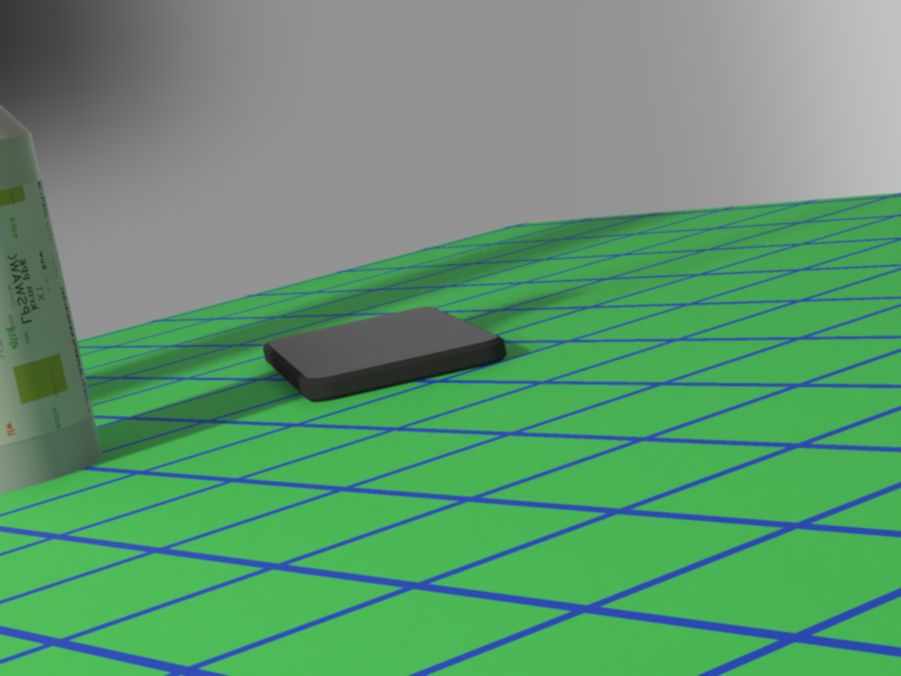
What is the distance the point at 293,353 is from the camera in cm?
87.7

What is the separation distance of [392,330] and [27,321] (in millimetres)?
184

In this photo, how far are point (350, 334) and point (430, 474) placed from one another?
282mm

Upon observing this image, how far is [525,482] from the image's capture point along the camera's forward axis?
1.932ft

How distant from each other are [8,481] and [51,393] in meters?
0.031

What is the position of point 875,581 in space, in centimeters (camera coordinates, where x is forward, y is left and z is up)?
(43.2, -7.9, -4.5)

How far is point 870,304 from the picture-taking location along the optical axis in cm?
77.0

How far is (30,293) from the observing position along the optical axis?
29.21 inches

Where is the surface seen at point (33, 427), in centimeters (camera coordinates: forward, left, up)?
(74.1, 13.3, -2.8)

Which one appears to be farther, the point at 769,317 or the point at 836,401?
the point at 769,317

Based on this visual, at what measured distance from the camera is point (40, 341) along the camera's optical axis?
74.4 centimetres

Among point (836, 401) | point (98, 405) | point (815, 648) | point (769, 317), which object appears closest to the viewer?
point (815, 648)

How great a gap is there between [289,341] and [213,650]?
0.444 metres

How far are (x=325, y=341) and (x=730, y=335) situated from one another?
19.1 centimetres

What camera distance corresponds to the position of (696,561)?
1.556ft

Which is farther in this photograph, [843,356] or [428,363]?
[428,363]

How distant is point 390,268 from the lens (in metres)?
1.218

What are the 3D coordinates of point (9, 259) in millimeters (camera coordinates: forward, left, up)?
(737, 140, 25)

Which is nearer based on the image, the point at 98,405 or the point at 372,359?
the point at 372,359

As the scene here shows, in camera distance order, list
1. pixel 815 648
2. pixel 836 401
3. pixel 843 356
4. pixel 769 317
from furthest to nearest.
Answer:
pixel 769 317
pixel 843 356
pixel 836 401
pixel 815 648

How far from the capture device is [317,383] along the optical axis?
31.27 inches

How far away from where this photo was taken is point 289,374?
33.19 inches

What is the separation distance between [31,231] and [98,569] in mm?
188
